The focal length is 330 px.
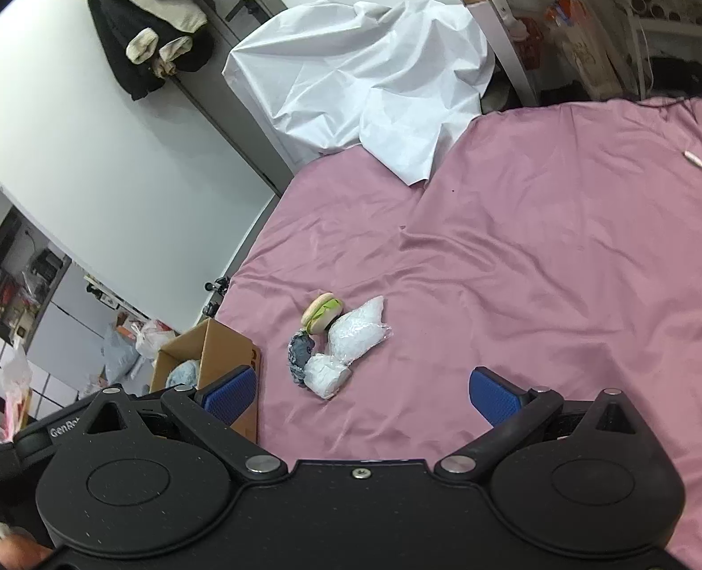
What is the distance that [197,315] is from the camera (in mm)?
1466

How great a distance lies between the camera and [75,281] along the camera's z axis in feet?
5.862

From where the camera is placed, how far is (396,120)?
1.958 ft

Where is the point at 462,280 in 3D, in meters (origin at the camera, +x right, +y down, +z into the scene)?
(0.114, -0.005, 0.328)

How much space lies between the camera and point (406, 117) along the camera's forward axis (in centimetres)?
59.3

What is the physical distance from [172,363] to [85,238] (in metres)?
1.039

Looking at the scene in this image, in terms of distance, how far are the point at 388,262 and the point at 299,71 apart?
60.2 cm

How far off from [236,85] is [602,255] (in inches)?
34.14

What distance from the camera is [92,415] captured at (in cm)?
6.3

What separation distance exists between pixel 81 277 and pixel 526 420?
265.5cm

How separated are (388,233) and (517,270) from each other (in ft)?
0.633

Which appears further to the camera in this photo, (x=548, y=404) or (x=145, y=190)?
(x=145, y=190)

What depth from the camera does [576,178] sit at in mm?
306

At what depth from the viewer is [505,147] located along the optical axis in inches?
15.61

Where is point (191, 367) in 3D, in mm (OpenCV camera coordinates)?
(-226, 116, 424)

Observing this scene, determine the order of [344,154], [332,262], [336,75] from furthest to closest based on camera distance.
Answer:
[336,75]
[344,154]
[332,262]

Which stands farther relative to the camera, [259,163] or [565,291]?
[259,163]

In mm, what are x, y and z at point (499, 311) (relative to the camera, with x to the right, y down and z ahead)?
(132, 23, 276)

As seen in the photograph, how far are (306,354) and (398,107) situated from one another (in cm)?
52.2

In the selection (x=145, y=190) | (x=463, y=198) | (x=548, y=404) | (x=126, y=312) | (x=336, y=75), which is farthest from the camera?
(x=126, y=312)

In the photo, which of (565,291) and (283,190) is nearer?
(565,291)

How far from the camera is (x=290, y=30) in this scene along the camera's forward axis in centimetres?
65.6

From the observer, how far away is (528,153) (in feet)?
1.203
